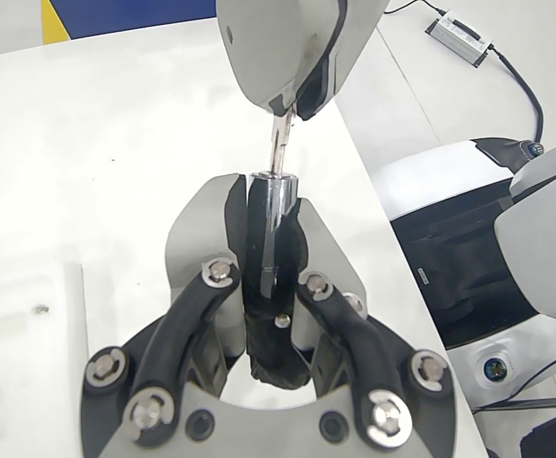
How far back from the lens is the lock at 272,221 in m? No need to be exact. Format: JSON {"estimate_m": 0.11}
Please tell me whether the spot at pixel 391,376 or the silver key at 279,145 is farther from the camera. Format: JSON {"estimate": "silver key at 279,145"}
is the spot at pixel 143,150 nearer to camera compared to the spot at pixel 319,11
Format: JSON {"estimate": false}
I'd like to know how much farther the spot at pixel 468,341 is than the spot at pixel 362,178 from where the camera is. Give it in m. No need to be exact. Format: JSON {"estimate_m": 0.22}
